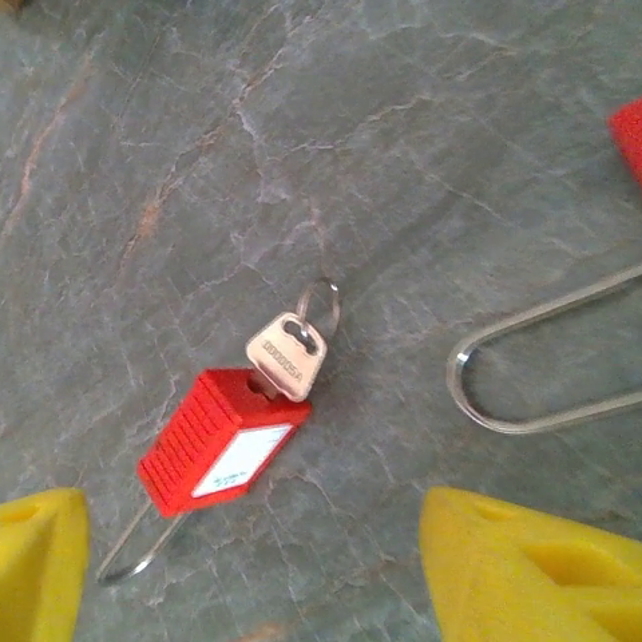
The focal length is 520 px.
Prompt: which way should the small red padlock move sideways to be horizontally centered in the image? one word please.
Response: right

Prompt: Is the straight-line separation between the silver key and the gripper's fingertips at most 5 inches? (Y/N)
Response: Y

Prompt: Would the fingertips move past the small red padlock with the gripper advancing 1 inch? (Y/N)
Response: N

